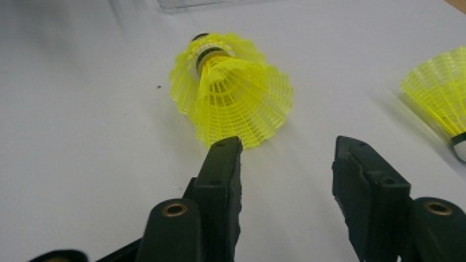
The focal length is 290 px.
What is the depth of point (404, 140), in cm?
22.8
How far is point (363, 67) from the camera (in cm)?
27.6
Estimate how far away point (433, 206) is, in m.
0.069
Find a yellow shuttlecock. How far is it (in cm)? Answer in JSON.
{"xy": [443, 85], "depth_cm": 21.5}
